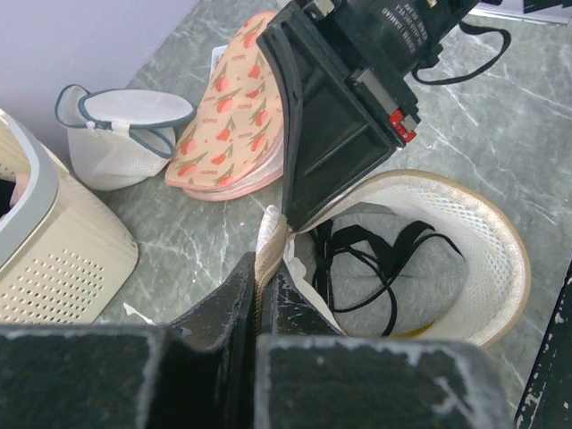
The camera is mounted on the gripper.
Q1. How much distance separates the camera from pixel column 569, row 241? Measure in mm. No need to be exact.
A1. 397 mm

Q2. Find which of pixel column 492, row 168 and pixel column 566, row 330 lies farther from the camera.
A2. pixel column 492, row 168

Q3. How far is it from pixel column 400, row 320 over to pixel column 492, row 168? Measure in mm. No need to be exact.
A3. 211 mm

